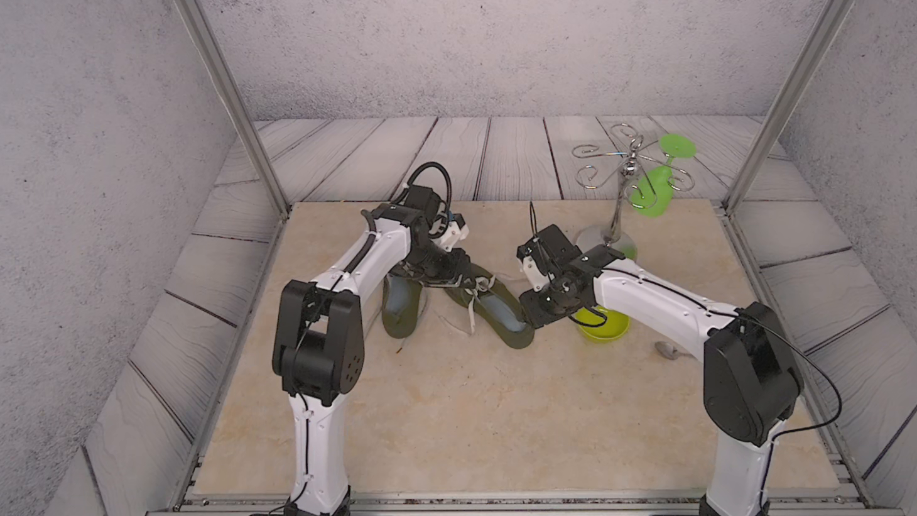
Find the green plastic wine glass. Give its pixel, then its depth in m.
(657, 198), 1.020 m
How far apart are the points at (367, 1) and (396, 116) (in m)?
0.26
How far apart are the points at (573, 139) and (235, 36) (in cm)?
74.9
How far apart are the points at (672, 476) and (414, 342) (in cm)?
53.6
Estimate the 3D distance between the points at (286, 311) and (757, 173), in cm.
111.1
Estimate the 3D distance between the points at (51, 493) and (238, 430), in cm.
28.7
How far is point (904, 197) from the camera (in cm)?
76.5
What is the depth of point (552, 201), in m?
1.26
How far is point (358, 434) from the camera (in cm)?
86.9
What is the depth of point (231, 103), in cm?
101.0
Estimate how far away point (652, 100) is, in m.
1.05
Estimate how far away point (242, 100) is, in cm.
103.3
